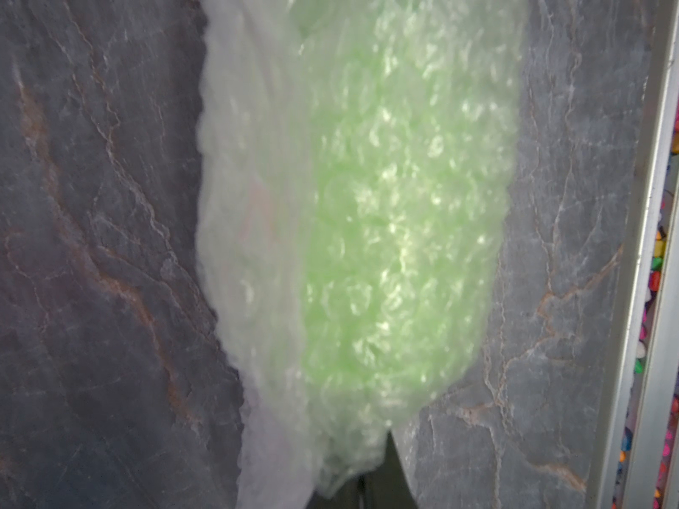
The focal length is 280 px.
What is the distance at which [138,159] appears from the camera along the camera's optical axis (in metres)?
0.137

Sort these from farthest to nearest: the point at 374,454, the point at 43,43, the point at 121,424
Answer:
the point at 121,424, the point at 43,43, the point at 374,454

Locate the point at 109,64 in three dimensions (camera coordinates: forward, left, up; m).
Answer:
(0.131, 0.101, 0.079)

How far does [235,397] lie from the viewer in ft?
0.517

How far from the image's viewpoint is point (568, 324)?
0.508 feet

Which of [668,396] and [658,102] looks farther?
[668,396]

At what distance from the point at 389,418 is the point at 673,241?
0.641 feet

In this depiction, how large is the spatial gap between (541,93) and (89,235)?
22.8 cm

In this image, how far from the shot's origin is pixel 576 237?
0.147 metres

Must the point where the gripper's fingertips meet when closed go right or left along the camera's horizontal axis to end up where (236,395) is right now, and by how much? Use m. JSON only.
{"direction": "left", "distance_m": 0.060}

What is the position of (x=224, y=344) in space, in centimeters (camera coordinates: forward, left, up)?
(15.2, 5.9, -4.4)

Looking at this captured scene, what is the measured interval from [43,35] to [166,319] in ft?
0.418

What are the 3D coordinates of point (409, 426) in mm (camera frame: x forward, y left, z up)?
(163, -41, -93)

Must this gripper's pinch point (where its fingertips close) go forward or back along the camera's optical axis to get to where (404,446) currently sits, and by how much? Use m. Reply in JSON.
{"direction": "forward", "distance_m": 0.069}

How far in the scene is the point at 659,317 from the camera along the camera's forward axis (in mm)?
160

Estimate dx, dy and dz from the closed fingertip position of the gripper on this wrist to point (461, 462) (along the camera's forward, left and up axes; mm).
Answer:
(72, -68, -67)

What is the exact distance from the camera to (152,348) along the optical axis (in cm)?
15.2

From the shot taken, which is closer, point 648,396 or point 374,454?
point 374,454

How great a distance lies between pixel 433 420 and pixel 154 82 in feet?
0.706

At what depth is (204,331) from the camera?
0.151 meters

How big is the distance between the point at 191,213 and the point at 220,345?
0.065m

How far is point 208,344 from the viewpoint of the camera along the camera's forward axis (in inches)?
6.01

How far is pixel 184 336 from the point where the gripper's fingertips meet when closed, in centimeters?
10.2

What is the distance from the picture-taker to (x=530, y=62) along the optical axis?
5.19 inches

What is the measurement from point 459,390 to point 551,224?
9.9 centimetres

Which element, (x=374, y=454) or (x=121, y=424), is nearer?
(x=374, y=454)

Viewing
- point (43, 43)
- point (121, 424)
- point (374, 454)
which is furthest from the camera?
point (121, 424)
